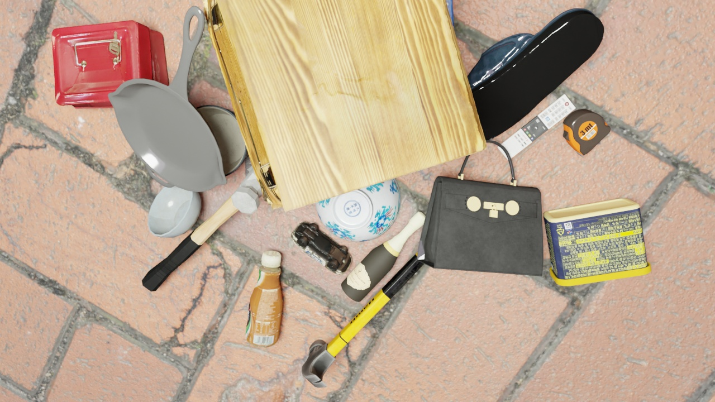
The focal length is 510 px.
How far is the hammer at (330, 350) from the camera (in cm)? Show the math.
Edge pixels: (416, 255), (312, 384)
Physical span across the line of sight: about 27.2 cm
Span in pixels = sqrt((416 - 312)^2 + (384 - 255)^2) = 166 px
Distance from the camera = focal length * physical span / span in pixels = 510 * 27.2 / 166 = 83.6 cm
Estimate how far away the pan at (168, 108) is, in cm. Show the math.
Edge pixels: (190, 8), (213, 188)
Physical span across the line of sight: about 25.6 cm
Span in pixels = sqrt((213 - 190)^2 + (188 - 8)^2) = 181 px
Distance from the camera = focal length * physical span / span in pixels = 510 * 25.6 / 181 = 72.1 cm
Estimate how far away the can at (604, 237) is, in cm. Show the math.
Edge pixels: (548, 249), (643, 234)
Physical span across the line of sight: about 14.7 cm
Span in pixels = sqrt((643 - 548)^2 + (249 - 234)^2) = 96 px
Distance from the camera = focal length * physical span / span in pixels = 510 * 14.7 / 96 = 78.1 cm
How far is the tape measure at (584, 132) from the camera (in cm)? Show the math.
Edge pixels: (600, 115), (570, 145)
Physical span across the line of sight: about 6.5 cm
Span in pixels = sqrt((600 - 570)^2 + (145 - 115)^2) = 42 px
Distance from the camera = focal length * physical span / span in pixels = 510 * 6.5 / 42 = 78.9 cm
